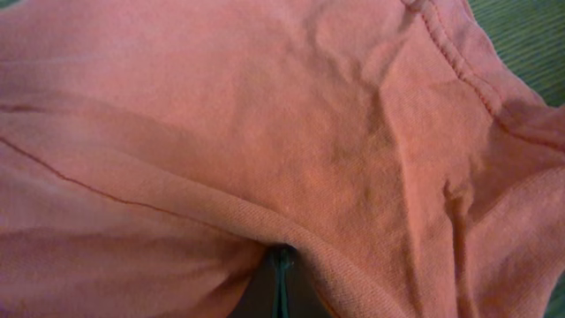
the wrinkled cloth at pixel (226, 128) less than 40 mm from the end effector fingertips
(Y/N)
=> N
